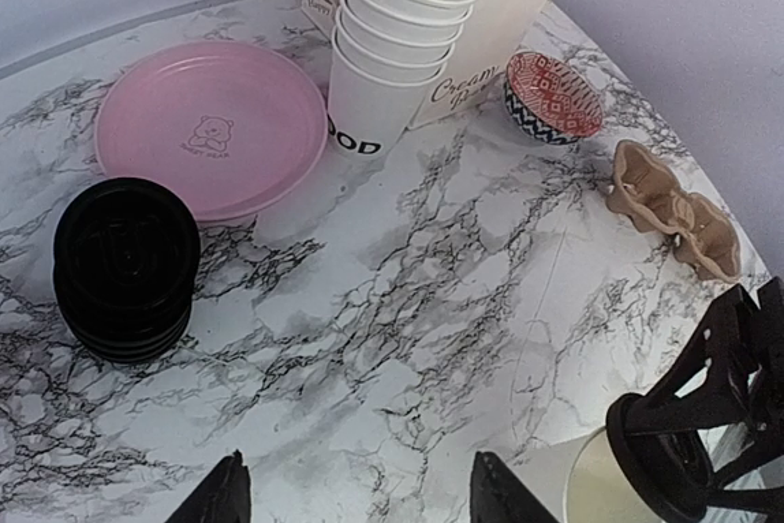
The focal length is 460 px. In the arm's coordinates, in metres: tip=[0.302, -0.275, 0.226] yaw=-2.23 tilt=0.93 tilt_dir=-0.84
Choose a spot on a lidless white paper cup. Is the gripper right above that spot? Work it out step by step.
Lidless white paper cup: pixel (372, 109)
Spot straight below the gripper: (287, 465)
Offset right in the image ~ 0.045 m
Offset up in the image ~ 0.245 m
Image right, in the arm's axes = (cos(yaw), sin(yaw)) = (cos(-2.23), sin(-2.23)) = (-0.612, -0.790)
Image up, in the arm's axes = (-sin(yaw), cos(yaw)) = (0.790, -0.612)
Move = offset right * image right + offset up * image up = 0.045 * (-0.612, -0.790) + 0.245 * (0.790, -0.612) = (0.166, -0.185) m
Goal = tip + move = (0.302, -0.275) + (0.166, -0.185) = (0.468, -0.460) m
Distance to move = sqrt(0.166**2 + (-0.185)**2) = 0.249 m
Lined up (within 0.02 m)? 0.249 >= 0.02, so no
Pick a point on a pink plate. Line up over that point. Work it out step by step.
Pink plate: pixel (217, 120)
Spot straight below the gripper: (287, 465)
Offset right in the image ~ -0.077 m
Offset up in the image ~ 0.277 m
Image right, in the arm's axes = (cos(yaw), sin(yaw)) = (cos(-2.23), sin(-2.23)) = (-0.612, -0.790)
Image up, in the arm's axes = (-sin(yaw), cos(yaw)) = (0.790, -0.612)
Move = offset right * image right + offset up * image up = -0.077 * (-0.612, -0.790) + 0.277 * (0.790, -0.612) = (0.266, -0.109) m
Goal = tip + move = (0.302, -0.275) + (0.266, -0.109) = (0.568, -0.384) m
Distance to move = sqrt(0.266**2 + (-0.109)**2) = 0.287 m
Lined up before the move (within 0.02 m)? 0.287 >= 0.02, so no
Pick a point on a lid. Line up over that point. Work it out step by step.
Lid: pixel (126, 236)
Spot straight below the gripper: (287, 465)
Offset right in the image ~ -0.110 m
Offset up in the image ~ 0.125 m
Image right, in the arm's axes = (cos(yaw), sin(yaw)) = (cos(-2.23), sin(-2.23)) = (-0.612, -0.790)
Image up, in the arm's axes = (-sin(yaw), cos(yaw)) = (0.790, -0.612)
Move = offset right * image right + offset up * image up = -0.110 * (-0.612, -0.790) + 0.125 * (0.790, -0.612) = (0.166, 0.010) m
Goal = tip + move = (0.302, -0.275) + (0.166, 0.010) = (0.468, -0.265) m
Distance to move = sqrt(0.166**2 + 0.010**2) = 0.166 m
Lined up before the move (within 0.02 m)? 0.166 >= 0.02, so no
